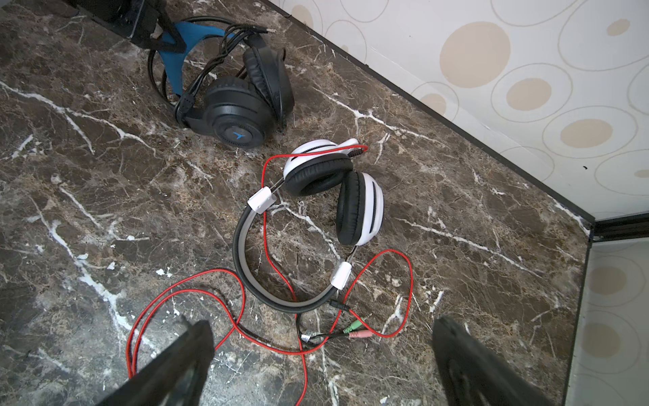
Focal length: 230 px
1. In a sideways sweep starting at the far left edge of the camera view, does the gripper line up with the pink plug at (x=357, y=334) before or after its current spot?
After.
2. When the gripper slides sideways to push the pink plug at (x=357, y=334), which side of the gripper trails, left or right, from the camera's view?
Left.
